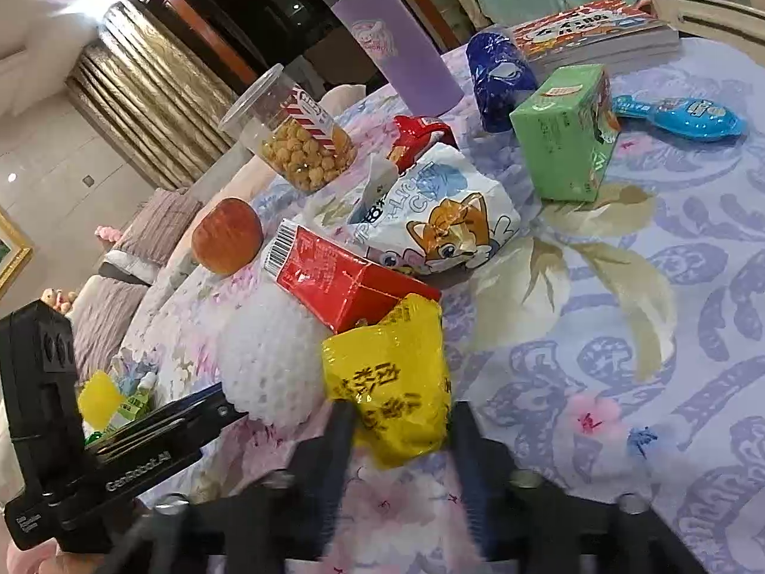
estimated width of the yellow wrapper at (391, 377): 4.1 cm
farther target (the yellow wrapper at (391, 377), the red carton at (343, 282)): the red carton
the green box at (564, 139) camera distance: 13.3 cm
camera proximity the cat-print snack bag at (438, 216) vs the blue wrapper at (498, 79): the cat-print snack bag
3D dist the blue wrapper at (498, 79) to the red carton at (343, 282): 17.0 cm
